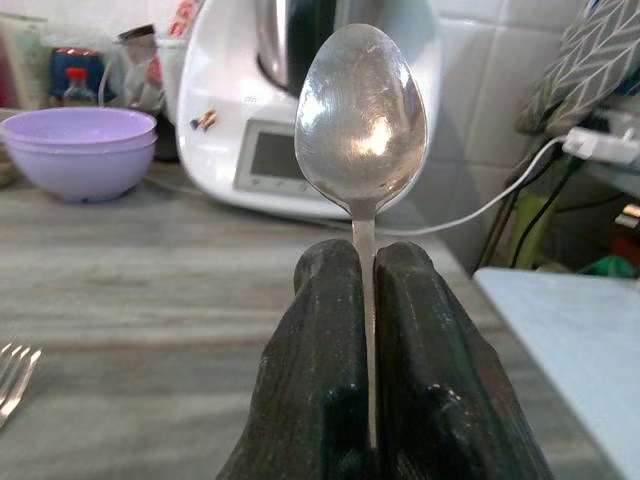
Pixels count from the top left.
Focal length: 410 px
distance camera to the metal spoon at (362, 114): 12 cm.
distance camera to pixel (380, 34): 13 cm.
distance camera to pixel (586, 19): 54 cm.
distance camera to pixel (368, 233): 12 cm.
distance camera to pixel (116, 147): 39 cm.
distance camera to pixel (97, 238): 36 cm.
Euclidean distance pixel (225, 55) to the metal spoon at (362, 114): 41 cm.
